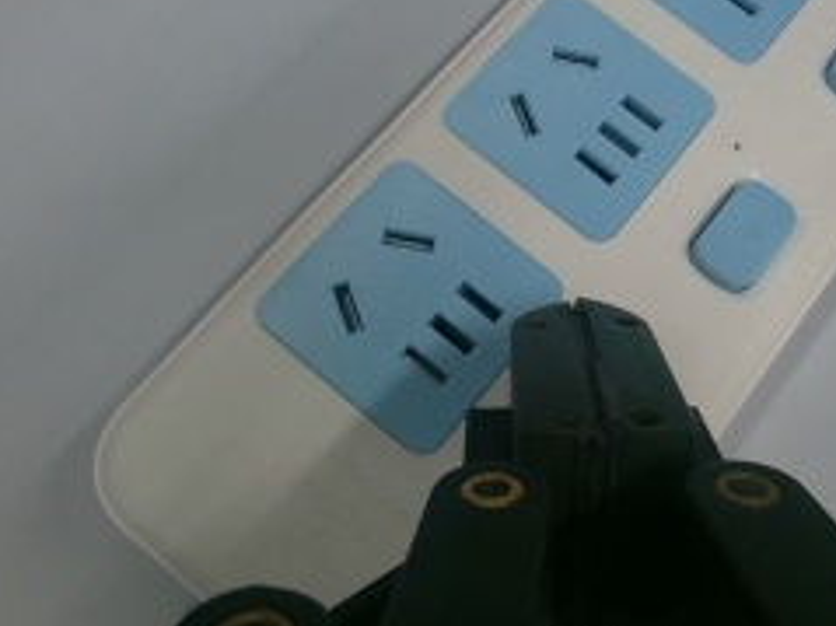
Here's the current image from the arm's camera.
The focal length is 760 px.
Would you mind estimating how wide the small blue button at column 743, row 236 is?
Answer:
1.2 cm
